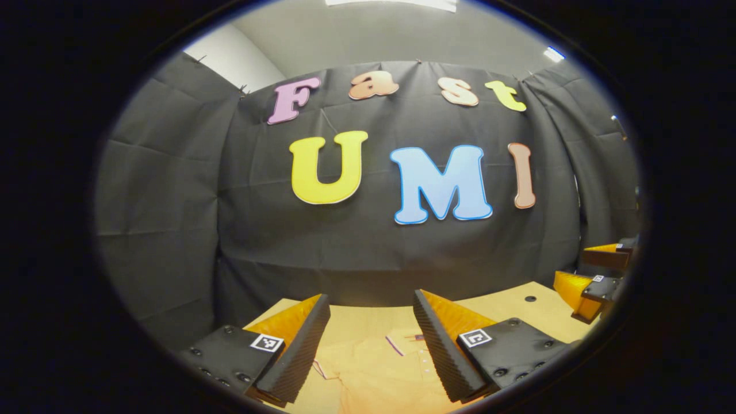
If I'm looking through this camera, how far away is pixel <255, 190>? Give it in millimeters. approx. 499 millimeters
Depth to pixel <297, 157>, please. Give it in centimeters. approx. 48.5 centimeters
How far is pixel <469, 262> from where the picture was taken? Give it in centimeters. approx. 43.8 centimeters
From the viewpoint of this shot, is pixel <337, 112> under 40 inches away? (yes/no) yes
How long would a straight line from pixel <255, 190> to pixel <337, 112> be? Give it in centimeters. approx. 37.6 centimeters
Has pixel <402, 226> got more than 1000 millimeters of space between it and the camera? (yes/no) no
